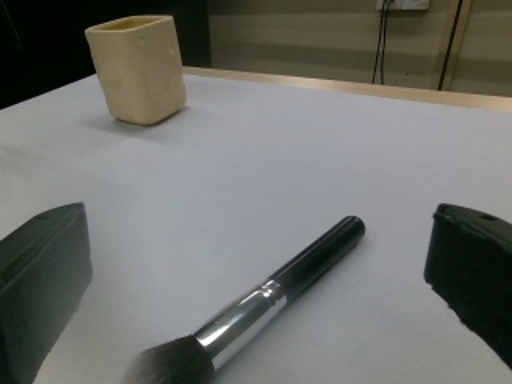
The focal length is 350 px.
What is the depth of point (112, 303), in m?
0.203
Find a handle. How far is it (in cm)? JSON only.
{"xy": [304, 268], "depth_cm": 19.0}
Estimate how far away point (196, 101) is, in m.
0.463
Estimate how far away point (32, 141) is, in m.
0.419
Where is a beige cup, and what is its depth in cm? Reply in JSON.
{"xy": [132, 42], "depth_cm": 35.5}
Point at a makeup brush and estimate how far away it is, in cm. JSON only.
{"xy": [184, 362], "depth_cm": 14.5}
